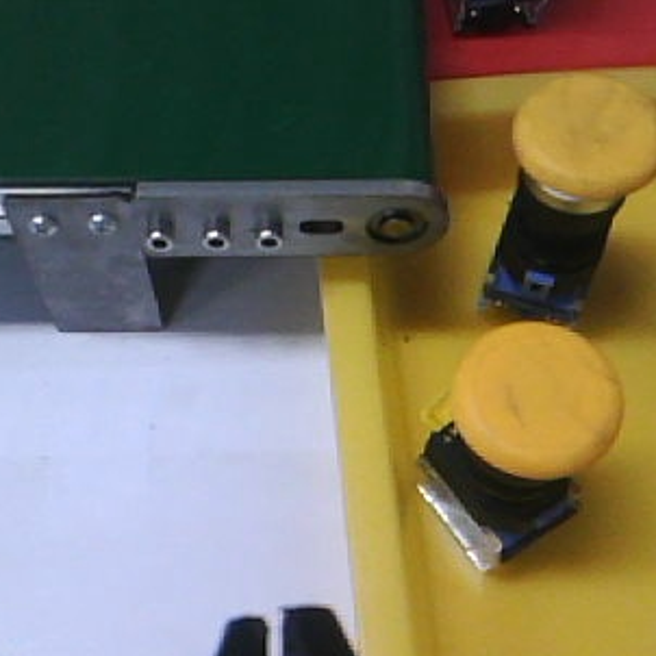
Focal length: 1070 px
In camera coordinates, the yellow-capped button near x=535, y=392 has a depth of 24 centimeters.
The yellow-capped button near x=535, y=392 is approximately 4 centimeters in width.
